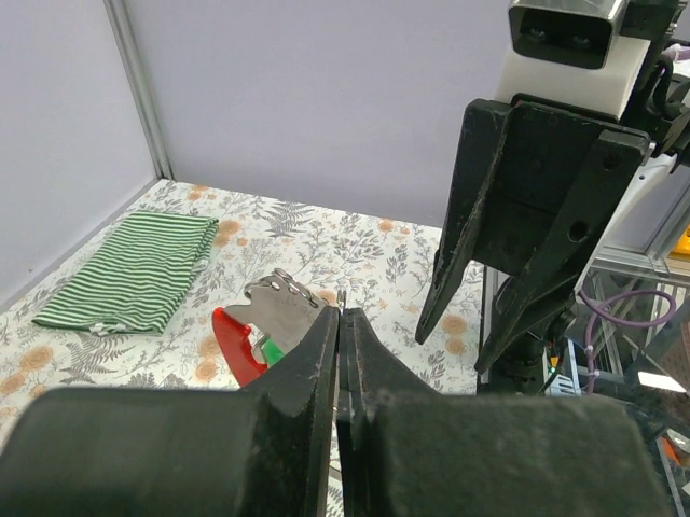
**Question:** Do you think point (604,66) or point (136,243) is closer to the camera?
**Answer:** Point (604,66).

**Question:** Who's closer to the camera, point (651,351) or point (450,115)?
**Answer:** Point (651,351).

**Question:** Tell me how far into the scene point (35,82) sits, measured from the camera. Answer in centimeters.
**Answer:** About 64.3 centimetres.

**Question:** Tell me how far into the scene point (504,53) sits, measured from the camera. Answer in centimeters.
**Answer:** About 64.1 centimetres.

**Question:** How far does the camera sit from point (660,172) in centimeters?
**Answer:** About 47.4 centimetres.

